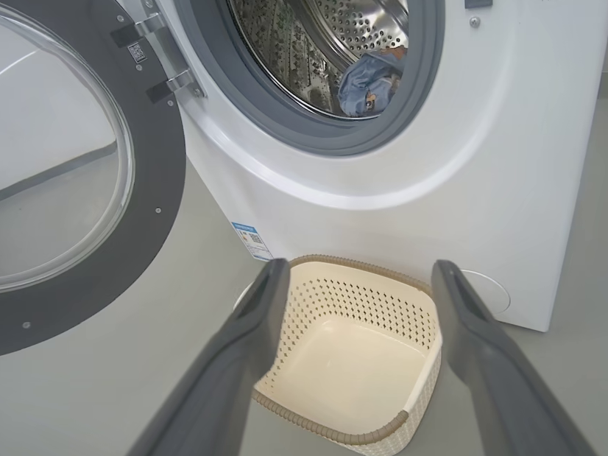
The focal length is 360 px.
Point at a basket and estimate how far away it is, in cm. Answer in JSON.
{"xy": [349, 381], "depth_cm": 53.6}
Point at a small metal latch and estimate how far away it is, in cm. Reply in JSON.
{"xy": [153, 26], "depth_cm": 44.1}
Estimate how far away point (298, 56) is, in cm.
58.7
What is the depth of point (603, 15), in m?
0.239
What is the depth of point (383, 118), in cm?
40.0
